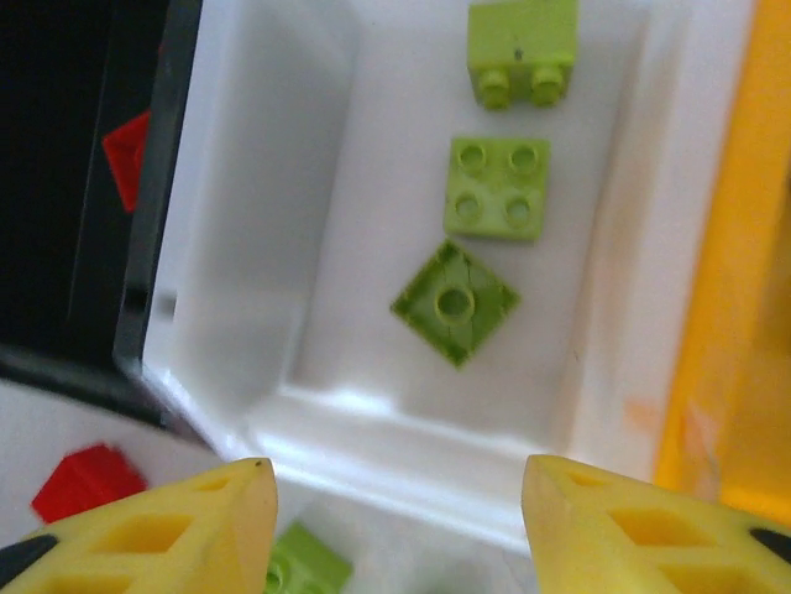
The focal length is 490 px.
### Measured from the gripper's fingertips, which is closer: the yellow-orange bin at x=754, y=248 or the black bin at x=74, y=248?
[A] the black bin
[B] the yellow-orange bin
B

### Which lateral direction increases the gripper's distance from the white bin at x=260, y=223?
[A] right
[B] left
A

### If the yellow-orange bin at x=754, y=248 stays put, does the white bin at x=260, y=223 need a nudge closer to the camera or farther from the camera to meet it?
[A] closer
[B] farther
A

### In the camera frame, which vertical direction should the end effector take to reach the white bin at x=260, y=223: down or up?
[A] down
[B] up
B

